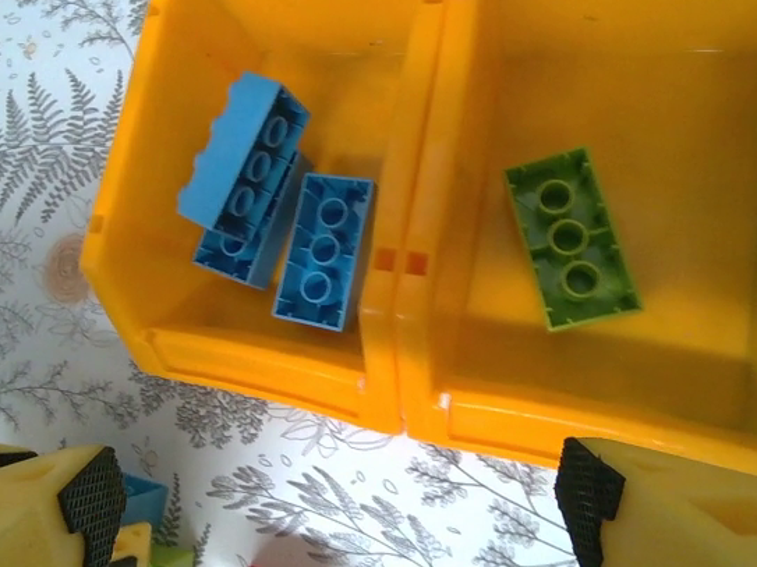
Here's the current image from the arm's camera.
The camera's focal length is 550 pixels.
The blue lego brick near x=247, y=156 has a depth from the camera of two hundred nineteen millimetres.
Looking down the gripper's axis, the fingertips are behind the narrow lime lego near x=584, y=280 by one hundred three millimetres.
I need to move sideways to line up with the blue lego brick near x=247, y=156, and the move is thirty-four millimetres left.
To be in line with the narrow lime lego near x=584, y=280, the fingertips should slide ninety millimetres right.
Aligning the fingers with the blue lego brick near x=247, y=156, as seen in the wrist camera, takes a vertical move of seventeen millimetres up.
